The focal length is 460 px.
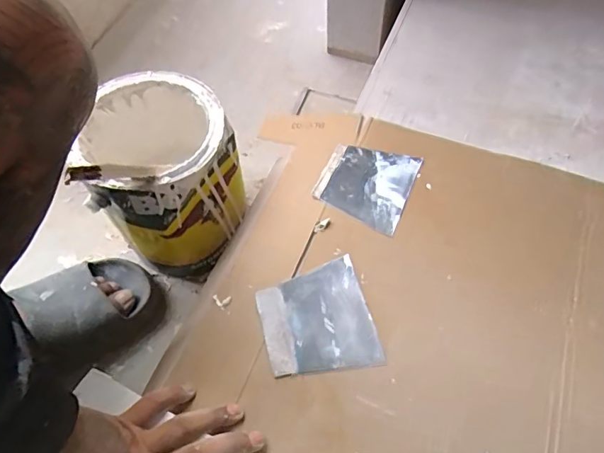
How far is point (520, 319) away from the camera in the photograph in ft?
1.401

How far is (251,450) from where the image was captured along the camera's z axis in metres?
0.370

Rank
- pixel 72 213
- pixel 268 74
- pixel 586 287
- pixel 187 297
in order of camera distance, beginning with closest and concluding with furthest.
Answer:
1. pixel 586 287
2. pixel 187 297
3. pixel 72 213
4. pixel 268 74

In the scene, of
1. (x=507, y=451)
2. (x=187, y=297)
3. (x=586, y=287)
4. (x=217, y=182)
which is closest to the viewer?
(x=507, y=451)

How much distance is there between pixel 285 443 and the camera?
1.249 ft

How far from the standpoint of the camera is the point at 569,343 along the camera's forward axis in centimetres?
41.4

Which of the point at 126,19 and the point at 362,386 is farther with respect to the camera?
the point at 126,19

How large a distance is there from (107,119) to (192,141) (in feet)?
0.307

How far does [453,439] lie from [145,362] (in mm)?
378

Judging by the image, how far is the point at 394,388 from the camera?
1.323ft

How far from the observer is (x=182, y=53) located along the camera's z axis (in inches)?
34.92

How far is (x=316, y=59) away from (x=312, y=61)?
1.0 centimetres

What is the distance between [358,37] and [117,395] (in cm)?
70.2

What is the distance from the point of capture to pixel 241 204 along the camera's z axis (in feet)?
2.041

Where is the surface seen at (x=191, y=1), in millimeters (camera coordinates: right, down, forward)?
(-226, -464, 965)

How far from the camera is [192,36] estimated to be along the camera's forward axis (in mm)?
897

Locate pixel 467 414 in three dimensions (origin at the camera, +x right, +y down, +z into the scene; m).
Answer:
(0.144, 0.163, 0.389)

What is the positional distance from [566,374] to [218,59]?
2.495ft

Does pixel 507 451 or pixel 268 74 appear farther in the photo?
pixel 268 74

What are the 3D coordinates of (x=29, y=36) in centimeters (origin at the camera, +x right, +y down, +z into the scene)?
(-15.5, -10.9, 27.5)

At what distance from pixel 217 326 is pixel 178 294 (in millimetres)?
192

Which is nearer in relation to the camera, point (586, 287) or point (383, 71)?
point (586, 287)

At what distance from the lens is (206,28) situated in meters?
0.901
